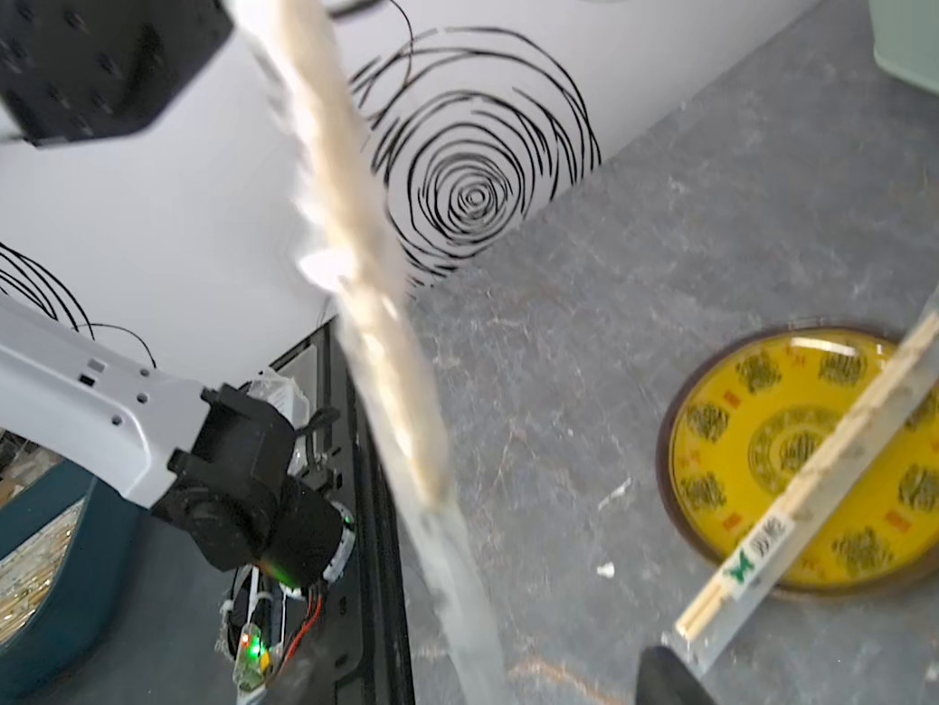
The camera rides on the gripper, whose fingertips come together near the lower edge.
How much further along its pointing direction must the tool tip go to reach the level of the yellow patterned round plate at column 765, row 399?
0.235 metres

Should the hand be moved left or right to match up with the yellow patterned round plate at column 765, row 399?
right

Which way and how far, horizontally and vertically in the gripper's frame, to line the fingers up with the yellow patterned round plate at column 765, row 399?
right by 0.161 metres / down by 0.100 metres

